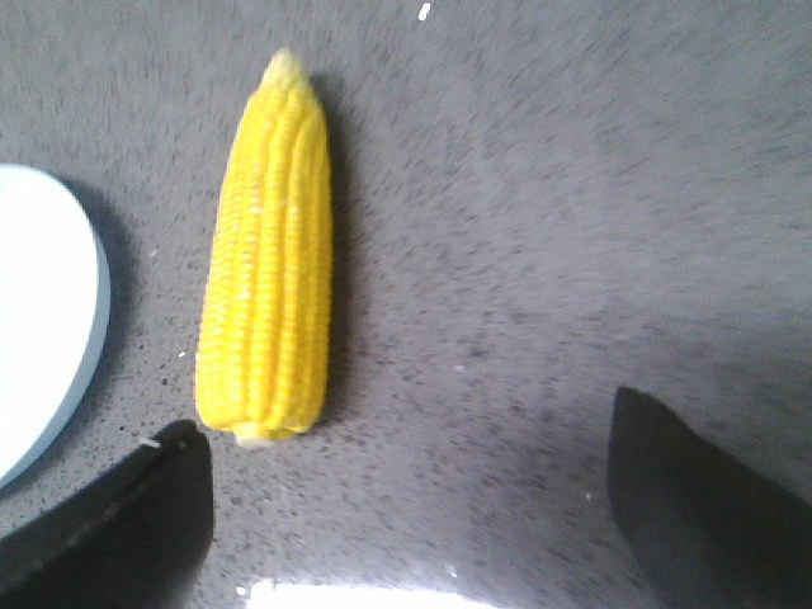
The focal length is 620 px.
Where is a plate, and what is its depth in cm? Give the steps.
Pixel: (55, 275)
Edge pixels: (55, 179), (55, 437)
Size in pixels = 437 - 179 = 258 px
Actual size: about 13.1 cm
Distance from the camera = focal length * actual size / size in pixels = 620 * 13.1 / 258 = 31.5 cm
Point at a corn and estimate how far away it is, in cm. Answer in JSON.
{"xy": [260, 373], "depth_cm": 22.5}
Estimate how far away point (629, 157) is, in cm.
26.7
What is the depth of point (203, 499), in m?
0.113
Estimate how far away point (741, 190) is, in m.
0.249
